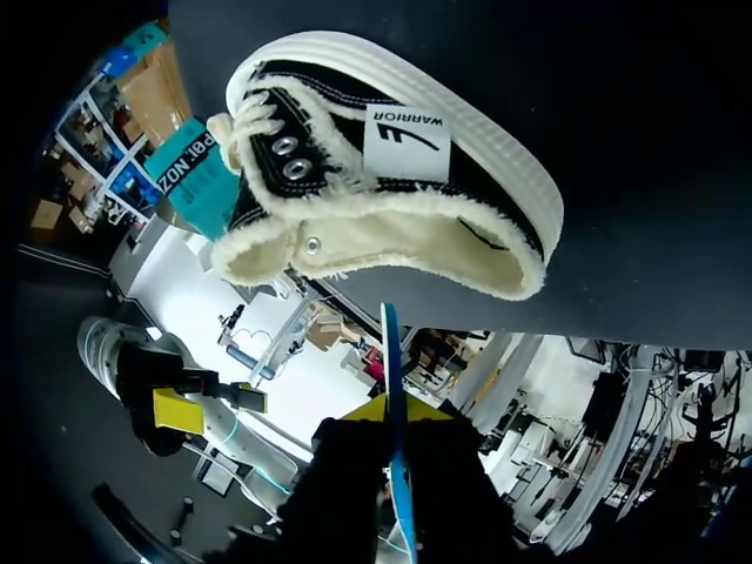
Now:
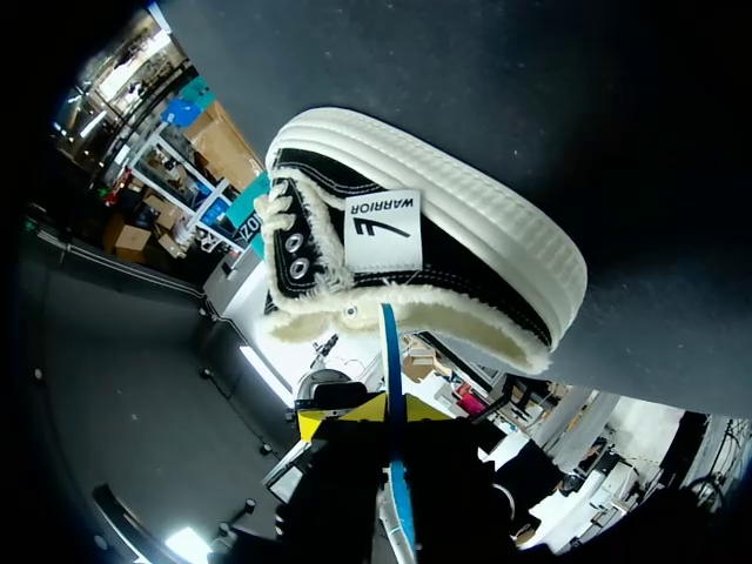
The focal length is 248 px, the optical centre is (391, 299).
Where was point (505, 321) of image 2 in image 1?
[520, 239]
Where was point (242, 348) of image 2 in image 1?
[149, 329]
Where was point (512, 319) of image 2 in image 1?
[525, 237]
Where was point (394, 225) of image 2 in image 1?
[424, 136]
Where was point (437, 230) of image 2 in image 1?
[460, 153]
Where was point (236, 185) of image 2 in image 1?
[154, 140]
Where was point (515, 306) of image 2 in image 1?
[524, 228]
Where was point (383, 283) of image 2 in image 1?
[414, 188]
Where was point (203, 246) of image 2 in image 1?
[110, 218]
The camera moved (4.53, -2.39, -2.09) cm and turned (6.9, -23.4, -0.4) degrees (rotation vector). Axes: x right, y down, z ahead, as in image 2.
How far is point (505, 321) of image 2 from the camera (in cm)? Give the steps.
Same point in image 1: (520, 239)
Lens distortion: too large to triangulate
Depth by eye: about 8.8 cm
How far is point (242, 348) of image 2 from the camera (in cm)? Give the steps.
Same point in image 1: (149, 329)
Lens distortion: too large to triangulate
Depth by eye: about 319.5 cm
